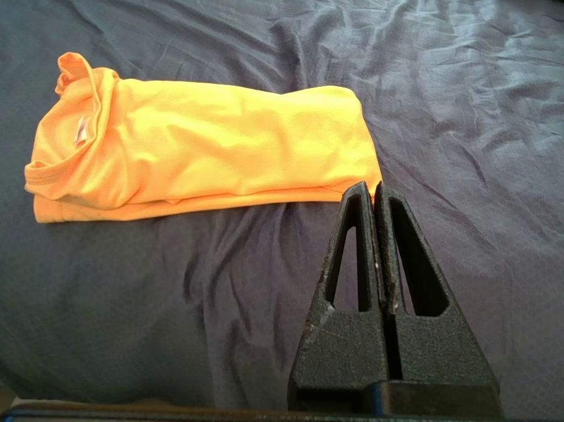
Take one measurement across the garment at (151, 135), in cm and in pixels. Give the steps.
Physical size ~ 28.6 cm
Edge pixels: (34, 138), (369, 130)
Size in the image = sqrt((369 - 34)**2 + (138 - 130)**2) = 335 px
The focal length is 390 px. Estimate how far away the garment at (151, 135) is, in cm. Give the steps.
Depth = focal length * physical size / size in the image = 390 * 28.6 / 335 = 33.3 cm
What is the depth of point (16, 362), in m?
0.32
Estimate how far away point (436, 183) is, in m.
0.38
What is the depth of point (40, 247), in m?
0.31
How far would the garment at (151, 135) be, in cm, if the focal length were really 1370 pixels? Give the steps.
Depth = focal length * physical size / size in the image = 1370 * 28.6 / 335 = 117.0 cm
